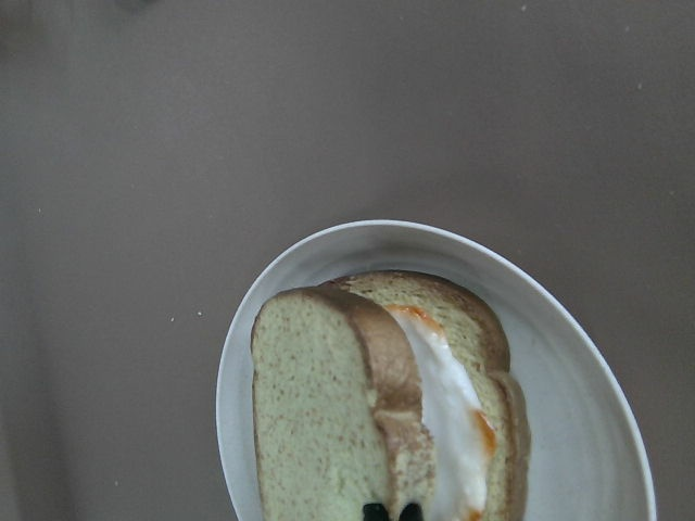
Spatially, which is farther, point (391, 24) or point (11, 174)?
point (11, 174)

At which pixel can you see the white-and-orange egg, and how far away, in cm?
[447, 393], 19.1 cm

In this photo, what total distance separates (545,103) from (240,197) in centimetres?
17.0

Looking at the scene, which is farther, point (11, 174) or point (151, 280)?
point (11, 174)

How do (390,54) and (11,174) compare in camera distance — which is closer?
(390,54)

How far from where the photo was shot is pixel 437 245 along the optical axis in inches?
7.73

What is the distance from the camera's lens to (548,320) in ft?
0.58

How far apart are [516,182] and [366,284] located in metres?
0.07

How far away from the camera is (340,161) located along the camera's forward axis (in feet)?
0.81

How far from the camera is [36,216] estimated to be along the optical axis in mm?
434

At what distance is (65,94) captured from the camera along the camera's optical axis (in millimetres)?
395

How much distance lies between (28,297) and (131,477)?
19.7 centimetres

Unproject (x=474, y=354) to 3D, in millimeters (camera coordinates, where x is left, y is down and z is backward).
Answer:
(-47, 36, -190)

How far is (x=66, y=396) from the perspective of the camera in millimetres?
421

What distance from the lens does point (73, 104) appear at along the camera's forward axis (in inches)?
15.34

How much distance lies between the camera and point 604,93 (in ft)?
0.59

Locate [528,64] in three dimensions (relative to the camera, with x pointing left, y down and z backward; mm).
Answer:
(-70, -76, -195)

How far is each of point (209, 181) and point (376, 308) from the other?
171mm
